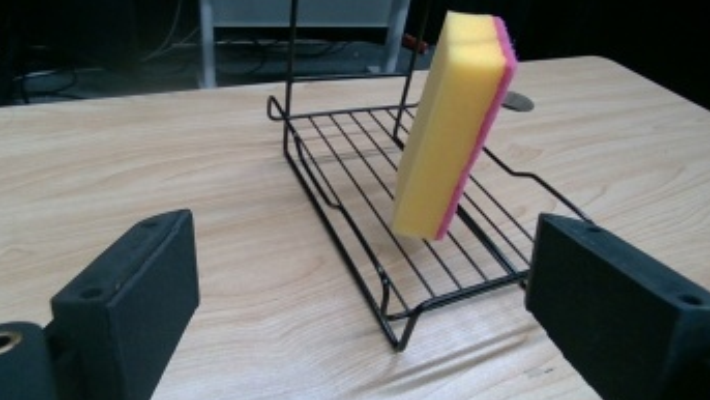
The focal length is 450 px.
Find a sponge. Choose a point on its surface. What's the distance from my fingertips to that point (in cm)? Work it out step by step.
Where the fingertips would meet: pixel (357, 241), depth ≈ 11.4 cm
Sponge: pixel (472, 69), depth ≈ 19.7 cm
Forward = object depth − fingertip depth = 19.7 − 11.4 = 8.3 cm
Right of the fingertips ≈ 5.8 cm
Down from the fingertips ≈ -7.0 cm
Straight-line distance = √(forward² + right² + down²) = √(8.3² + 5.8² + (-7.0)²) = 12.3 cm
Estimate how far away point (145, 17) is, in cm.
171.0
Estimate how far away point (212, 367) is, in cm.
22.9
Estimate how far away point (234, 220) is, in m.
0.309
